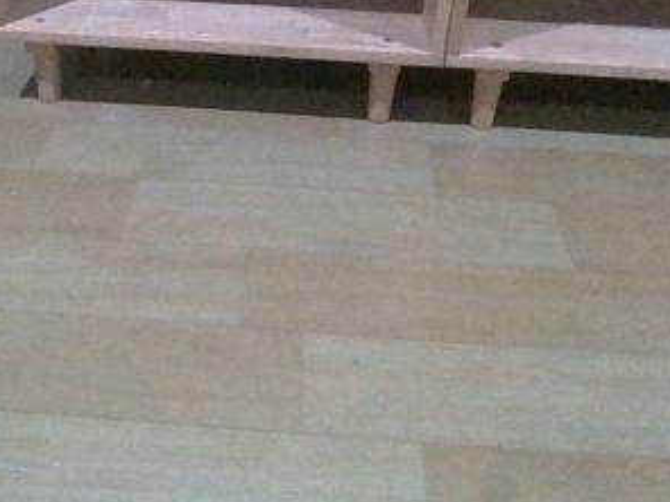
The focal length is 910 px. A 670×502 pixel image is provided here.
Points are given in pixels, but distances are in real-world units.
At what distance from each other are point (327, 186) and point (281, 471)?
0.404m

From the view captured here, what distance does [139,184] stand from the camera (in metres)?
1.029

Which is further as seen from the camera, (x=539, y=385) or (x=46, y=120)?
(x=46, y=120)

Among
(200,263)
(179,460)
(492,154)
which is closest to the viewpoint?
(179,460)

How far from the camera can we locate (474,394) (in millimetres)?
820

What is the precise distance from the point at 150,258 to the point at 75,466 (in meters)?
0.264

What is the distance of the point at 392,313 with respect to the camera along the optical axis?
2.924 feet

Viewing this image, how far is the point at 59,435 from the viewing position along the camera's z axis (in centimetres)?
73.9

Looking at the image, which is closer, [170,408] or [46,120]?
[170,408]

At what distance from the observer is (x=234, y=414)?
77.5 cm

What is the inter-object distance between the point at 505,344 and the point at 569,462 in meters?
0.136

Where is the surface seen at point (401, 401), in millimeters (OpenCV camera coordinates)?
(56, 129, 805)

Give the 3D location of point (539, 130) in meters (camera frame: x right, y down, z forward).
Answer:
(0.261, -0.157, 1.185)

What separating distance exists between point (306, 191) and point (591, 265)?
316mm

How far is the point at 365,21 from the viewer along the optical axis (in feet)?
4.051

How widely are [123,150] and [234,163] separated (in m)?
0.141

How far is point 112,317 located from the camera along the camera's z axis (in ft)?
2.795

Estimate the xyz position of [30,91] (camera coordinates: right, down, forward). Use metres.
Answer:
(-0.419, -0.218, 1.196)

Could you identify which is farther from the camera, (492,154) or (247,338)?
(492,154)

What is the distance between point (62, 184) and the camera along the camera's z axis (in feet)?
3.345

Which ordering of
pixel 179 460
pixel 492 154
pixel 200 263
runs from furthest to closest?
pixel 492 154, pixel 200 263, pixel 179 460

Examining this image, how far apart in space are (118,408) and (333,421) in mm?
183

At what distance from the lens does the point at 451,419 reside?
79.4 centimetres
